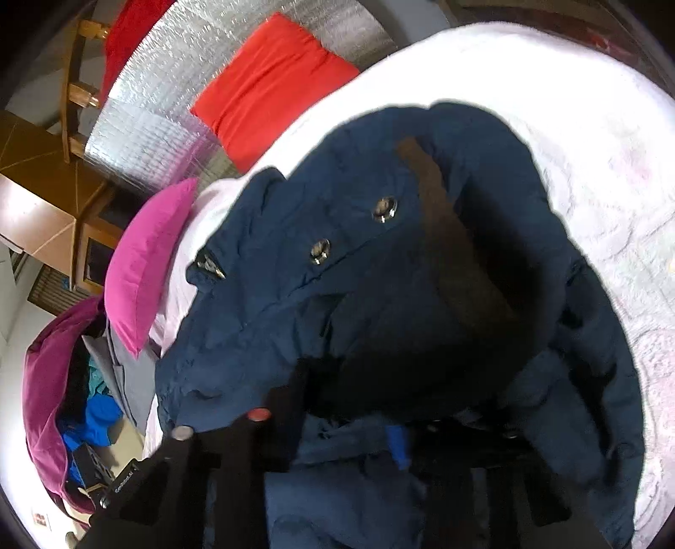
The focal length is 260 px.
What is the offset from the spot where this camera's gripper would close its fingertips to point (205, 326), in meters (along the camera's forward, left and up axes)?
(0.061, 0.111, 0.013)

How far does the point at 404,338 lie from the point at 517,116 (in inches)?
7.73

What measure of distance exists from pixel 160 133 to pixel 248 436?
38.80 inches

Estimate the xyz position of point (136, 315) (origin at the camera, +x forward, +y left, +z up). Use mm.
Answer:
(427, 436, -38)

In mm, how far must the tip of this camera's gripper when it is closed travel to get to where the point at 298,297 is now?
45

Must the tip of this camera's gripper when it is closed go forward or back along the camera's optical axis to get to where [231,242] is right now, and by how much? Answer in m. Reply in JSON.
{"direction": "forward", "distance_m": 0.132}

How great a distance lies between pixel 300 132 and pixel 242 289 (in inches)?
14.42

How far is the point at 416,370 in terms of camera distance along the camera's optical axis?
85 mm

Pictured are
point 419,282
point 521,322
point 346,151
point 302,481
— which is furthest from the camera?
point 346,151

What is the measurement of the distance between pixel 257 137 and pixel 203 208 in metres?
0.22

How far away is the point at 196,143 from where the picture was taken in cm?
67.5

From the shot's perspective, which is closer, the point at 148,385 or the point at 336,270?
the point at 336,270

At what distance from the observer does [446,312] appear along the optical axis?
8.2 cm

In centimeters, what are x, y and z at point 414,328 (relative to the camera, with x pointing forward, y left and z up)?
(8.8, -2.5, -1.1)

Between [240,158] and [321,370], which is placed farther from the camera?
[240,158]

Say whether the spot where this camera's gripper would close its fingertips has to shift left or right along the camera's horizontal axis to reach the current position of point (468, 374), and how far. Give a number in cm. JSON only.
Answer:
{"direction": "right", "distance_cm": 4.1}

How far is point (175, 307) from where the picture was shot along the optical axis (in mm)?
518

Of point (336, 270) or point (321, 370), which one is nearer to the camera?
point (321, 370)

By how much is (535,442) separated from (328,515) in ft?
0.35

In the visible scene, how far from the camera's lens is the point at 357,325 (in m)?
0.11

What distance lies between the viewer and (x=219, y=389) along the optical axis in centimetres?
16.1

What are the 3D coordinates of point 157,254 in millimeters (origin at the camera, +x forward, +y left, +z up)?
(432, 379, 89)

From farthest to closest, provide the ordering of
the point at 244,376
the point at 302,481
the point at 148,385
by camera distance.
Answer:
the point at 148,385 → the point at 244,376 → the point at 302,481

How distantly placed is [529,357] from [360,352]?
6.3 centimetres

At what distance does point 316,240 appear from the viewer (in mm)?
143

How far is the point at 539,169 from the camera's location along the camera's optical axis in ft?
0.37

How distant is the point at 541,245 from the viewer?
0.07 meters
